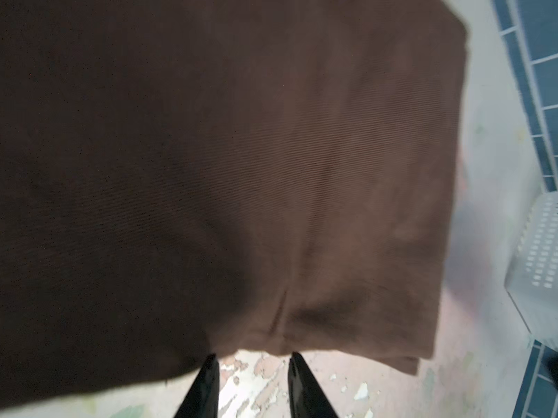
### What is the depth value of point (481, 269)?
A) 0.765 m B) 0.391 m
B

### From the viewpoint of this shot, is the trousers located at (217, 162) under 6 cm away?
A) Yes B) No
B

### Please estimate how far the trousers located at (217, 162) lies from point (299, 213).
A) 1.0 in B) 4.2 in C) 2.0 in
C

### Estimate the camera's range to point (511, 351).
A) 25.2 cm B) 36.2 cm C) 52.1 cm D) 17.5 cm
C

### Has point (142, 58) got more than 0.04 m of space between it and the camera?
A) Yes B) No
A

